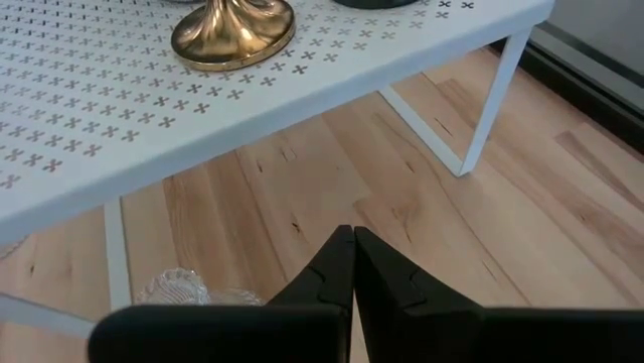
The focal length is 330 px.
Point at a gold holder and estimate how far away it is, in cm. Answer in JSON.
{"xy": [233, 31], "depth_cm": 15.3}
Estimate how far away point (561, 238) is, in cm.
25.0
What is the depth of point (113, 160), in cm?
13.0
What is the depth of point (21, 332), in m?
0.25
